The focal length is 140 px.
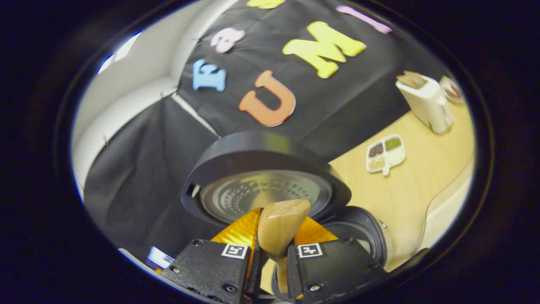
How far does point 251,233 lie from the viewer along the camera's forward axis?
0.287 feet

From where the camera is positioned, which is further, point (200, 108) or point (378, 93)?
point (200, 108)

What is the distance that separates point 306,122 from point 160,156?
3.816 ft

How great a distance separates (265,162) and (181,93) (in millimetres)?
1262

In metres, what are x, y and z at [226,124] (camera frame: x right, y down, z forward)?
(-0.312, -0.236, 0.879)

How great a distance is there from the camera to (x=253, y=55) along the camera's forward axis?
1.966 feet

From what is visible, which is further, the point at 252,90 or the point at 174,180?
the point at 174,180

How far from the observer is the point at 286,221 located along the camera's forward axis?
2.89 inches

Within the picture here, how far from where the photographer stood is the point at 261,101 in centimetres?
74.5

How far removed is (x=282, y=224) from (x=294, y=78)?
74.5 centimetres

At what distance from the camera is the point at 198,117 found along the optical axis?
2.850 feet

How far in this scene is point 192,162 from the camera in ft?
2.874

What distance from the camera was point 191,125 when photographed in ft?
2.757

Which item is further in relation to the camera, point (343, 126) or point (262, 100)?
point (262, 100)

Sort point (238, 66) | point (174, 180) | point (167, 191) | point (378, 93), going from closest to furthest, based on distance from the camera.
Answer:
1. point (378, 93)
2. point (238, 66)
3. point (167, 191)
4. point (174, 180)

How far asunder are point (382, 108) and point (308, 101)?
1.329 ft

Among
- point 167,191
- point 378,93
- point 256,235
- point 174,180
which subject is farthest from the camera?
point 174,180

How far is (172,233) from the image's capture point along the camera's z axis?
581mm

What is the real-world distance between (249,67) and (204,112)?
496 millimetres

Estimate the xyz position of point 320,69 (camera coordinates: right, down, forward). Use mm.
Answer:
(244, -486, 529)

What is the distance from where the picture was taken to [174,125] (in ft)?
2.858

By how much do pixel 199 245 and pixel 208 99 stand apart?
1033mm

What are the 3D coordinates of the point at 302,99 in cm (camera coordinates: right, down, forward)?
(16.2, -33.2, 65.7)
